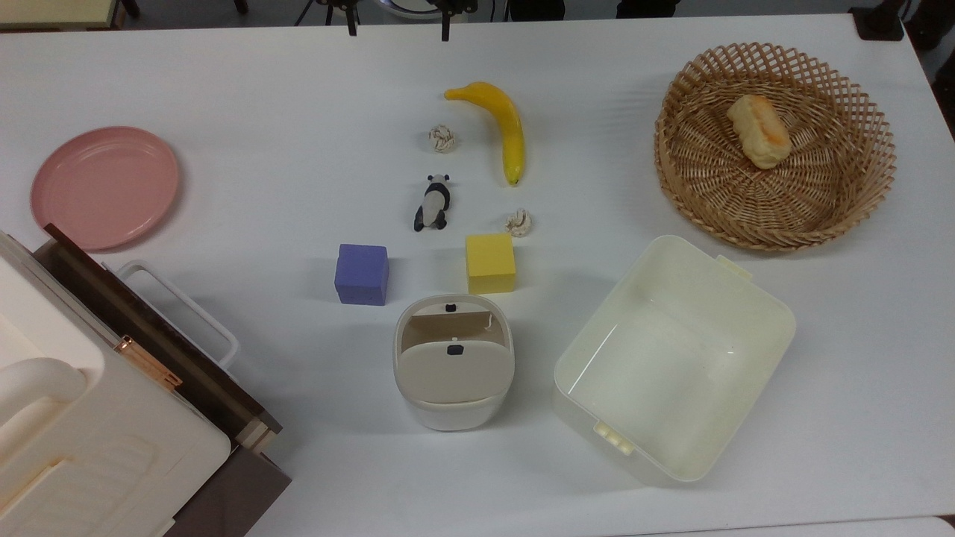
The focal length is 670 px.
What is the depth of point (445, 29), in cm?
66.2
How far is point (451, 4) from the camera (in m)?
0.63
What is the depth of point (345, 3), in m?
0.63
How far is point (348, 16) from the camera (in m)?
0.65
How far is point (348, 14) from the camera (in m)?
0.65
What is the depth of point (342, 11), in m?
0.65
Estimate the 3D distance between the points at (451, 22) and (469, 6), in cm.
3.3
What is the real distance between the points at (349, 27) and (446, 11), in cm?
10.1
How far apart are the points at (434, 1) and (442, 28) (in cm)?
4.3
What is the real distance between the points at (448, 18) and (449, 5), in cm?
2.3
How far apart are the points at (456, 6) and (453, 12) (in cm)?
0.6
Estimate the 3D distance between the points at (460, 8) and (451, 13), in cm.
1.1
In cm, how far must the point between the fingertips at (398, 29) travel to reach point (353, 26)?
4.7
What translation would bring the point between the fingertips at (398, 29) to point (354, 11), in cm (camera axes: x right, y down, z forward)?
-4.1, -1.1, -1.9
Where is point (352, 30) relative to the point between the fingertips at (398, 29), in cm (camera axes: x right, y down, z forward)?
-4.5, 0.6, -1.4
